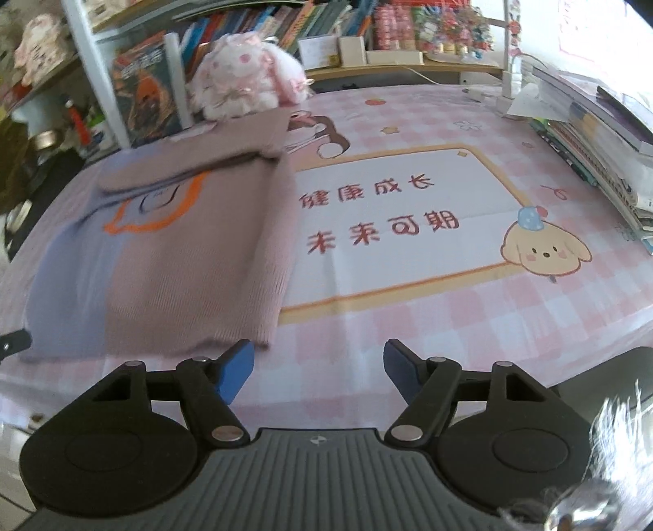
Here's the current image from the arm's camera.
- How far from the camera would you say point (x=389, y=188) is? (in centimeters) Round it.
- About 29 centimeters from the camera.
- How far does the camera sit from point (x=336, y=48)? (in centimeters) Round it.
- About 54 centimeters.
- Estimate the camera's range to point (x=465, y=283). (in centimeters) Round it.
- About 20 centimeters from the camera.
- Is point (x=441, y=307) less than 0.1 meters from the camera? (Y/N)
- N
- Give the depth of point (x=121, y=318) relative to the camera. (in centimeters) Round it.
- It's roughly 22 centimeters from the lens.
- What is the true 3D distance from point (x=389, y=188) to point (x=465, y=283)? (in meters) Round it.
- Around 0.13 meters, point to point.
